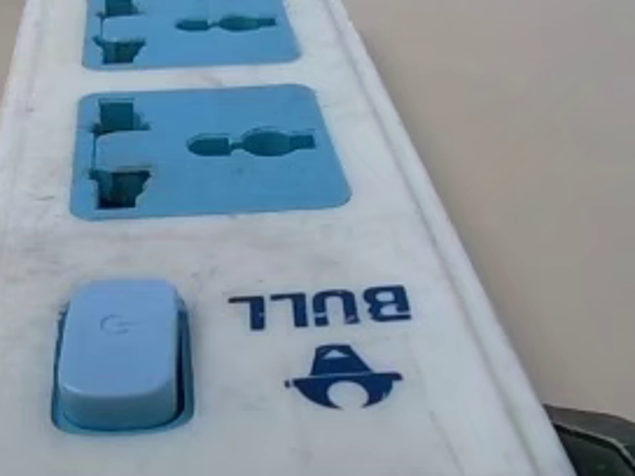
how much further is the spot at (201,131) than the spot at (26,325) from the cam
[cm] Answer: 3.3 cm
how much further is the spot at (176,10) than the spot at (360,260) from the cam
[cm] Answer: 5.4 cm
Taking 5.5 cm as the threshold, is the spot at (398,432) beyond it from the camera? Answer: Yes
